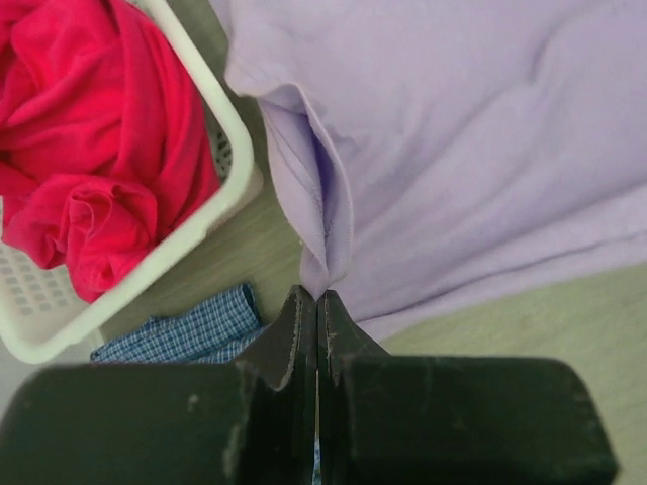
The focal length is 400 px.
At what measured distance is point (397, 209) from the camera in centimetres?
30.9

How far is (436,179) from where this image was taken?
0.986 ft

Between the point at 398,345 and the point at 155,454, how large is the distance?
304 millimetres

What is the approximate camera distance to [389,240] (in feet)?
1.02

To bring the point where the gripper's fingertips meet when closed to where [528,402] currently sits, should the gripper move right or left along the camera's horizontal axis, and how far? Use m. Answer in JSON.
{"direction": "right", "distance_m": 0.020}

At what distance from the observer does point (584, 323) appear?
0.28 metres

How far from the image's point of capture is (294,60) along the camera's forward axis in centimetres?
31.8

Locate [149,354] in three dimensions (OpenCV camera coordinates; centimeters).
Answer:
(-15.6, 9.8, 35.2)

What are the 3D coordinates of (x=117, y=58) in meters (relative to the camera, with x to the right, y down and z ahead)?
(-0.132, -0.119, 0.250)

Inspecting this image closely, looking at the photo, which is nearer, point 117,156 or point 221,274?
point 117,156

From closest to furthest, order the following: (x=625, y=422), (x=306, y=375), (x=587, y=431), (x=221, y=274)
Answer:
(x=587, y=431) < (x=306, y=375) < (x=625, y=422) < (x=221, y=274)

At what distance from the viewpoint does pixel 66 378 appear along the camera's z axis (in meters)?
0.03

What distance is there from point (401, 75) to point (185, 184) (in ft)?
0.62

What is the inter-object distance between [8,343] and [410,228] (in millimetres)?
330

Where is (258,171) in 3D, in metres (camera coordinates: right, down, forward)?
(-0.057, -0.063, 0.341)

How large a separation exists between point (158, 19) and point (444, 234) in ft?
0.83

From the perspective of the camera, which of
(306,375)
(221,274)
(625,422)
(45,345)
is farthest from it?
(221,274)

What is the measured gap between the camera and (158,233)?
312mm

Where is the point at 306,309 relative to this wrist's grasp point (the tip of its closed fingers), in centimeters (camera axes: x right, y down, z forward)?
(-0.2, 0.0, -3.6)

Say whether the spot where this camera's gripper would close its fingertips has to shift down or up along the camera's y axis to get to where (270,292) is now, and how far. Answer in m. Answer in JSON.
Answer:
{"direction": "down", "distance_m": 0.024}

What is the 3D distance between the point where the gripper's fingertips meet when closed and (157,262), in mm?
158

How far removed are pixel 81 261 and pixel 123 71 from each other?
0.13 m

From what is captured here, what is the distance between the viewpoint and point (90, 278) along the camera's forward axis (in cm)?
27.7

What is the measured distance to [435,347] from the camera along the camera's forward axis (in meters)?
0.31

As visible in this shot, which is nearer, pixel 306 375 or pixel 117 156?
pixel 306 375

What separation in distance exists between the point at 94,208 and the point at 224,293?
130 mm

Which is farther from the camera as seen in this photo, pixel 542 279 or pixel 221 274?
pixel 221 274
